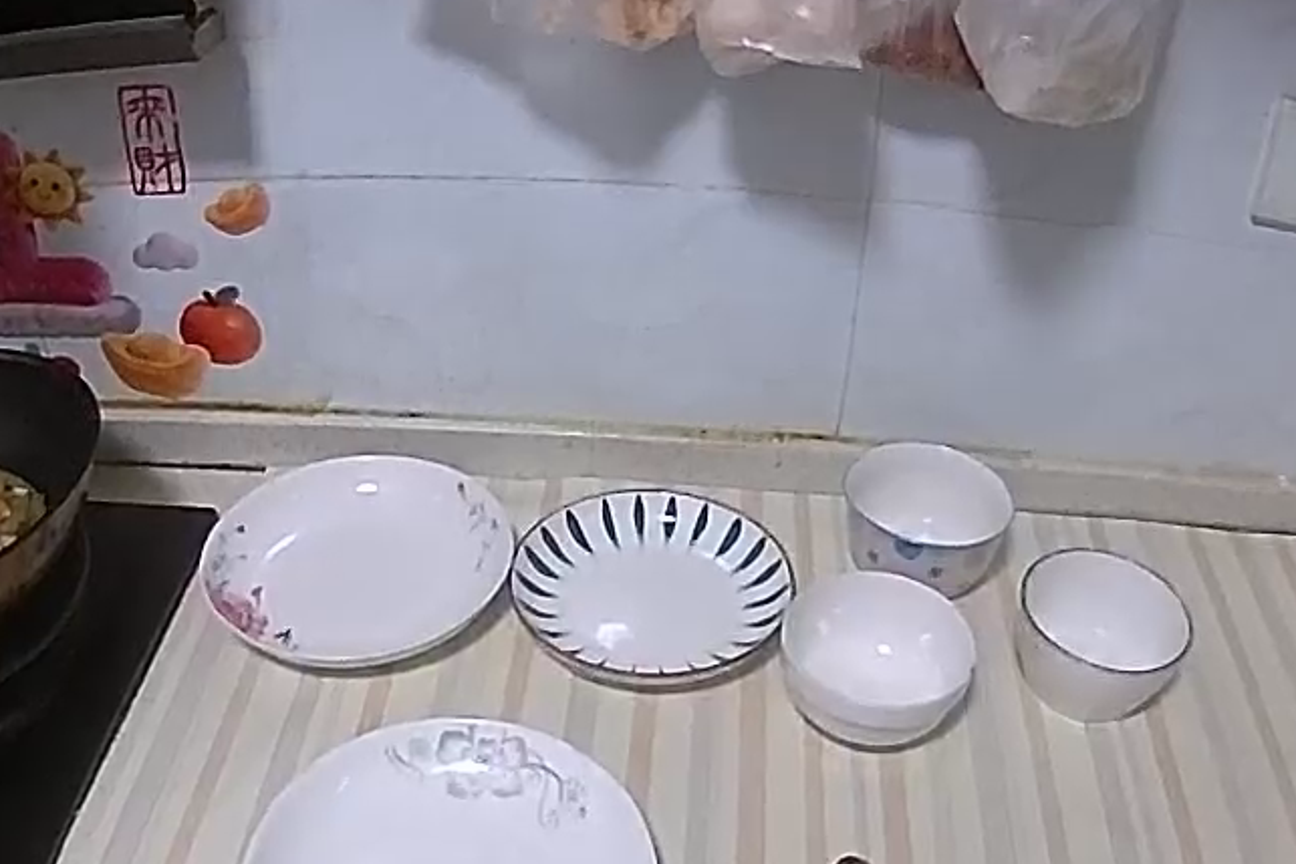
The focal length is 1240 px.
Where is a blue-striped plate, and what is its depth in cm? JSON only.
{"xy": [650, 587], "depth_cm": 85.5}
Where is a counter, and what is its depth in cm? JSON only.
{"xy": [1244, 814], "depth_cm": 68.5}
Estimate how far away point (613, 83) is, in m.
0.75
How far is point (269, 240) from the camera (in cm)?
85.4
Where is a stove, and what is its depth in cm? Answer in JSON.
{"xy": [55, 794], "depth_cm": 71.0}
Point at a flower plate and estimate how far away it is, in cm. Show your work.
Pixel: (361, 587)
Edge pixels: (200, 565), (510, 565)
Size in pixels = 510 - 200 = 310 px
Actual size ≈ 22.0 cm
Depth = focal length × actual size / size in pixels = 1240 × 22.0 / 310 = 88.0 cm
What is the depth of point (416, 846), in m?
0.69
